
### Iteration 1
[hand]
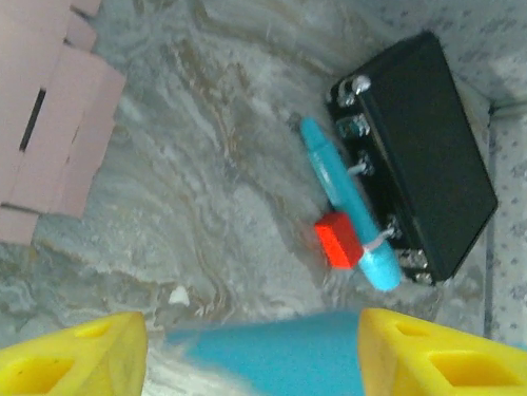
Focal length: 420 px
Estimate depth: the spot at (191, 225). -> 39.8 centimeters
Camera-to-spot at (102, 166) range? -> 34.8 centimeters
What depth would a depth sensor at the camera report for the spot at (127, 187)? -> 36.1 centimeters
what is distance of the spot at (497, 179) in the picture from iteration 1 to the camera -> 85.5 centimeters
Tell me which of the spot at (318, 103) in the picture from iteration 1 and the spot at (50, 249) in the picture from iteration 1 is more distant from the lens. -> the spot at (318, 103) in the picture from iteration 1

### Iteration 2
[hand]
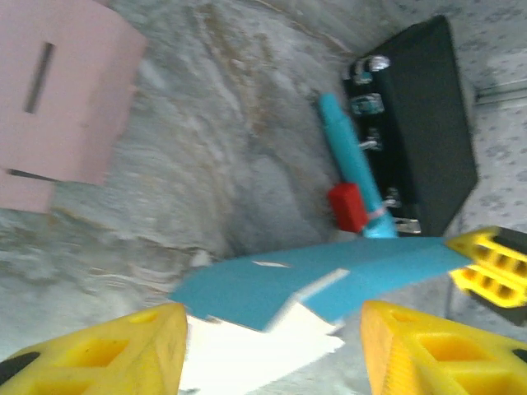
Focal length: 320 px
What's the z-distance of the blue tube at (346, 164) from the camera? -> 41.9 centimeters

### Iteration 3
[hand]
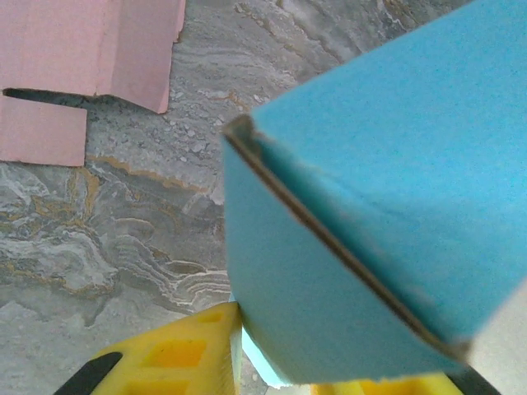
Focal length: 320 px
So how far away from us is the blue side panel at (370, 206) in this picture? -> 4.2 centimeters
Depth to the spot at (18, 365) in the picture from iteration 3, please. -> 11.7 centimeters
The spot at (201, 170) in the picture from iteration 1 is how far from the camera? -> 40.8 centimeters

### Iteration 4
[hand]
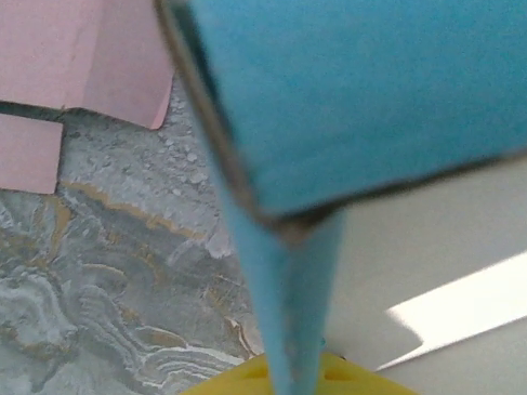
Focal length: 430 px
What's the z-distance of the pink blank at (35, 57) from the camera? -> 14.3 centimeters
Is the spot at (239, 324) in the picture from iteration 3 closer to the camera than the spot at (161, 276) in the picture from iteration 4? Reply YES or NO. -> YES
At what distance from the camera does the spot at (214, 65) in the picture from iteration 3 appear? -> 16.3 centimeters
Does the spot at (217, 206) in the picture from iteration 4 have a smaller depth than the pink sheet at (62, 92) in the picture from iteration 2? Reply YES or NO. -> YES
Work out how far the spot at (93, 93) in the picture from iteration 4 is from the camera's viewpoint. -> 14.1 centimeters
